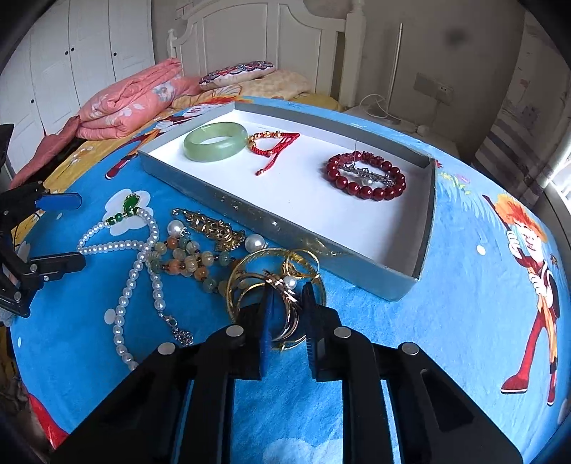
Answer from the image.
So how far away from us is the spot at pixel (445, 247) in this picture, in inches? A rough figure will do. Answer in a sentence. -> The spot at pixel (445, 247) has a depth from the camera of 6 in.
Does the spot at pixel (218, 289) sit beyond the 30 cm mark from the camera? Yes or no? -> No.
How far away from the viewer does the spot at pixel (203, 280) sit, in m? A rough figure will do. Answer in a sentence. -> The estimated depth of the spot at pixel (203, 280) from the camera is 0.13 m.
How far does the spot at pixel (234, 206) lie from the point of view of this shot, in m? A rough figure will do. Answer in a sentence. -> The spot at pixel (234, 206) has a depth from the camera of 0.15 m.
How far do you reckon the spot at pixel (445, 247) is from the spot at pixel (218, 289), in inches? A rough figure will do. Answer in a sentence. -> The 3D distance between the spot at pixel (445, 247) and the spot at pixel (218, 289) comes to 7 in.
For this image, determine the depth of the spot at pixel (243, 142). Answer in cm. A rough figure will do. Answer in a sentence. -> The spot at pixel (243, 142) is at a depth of 23 cm.
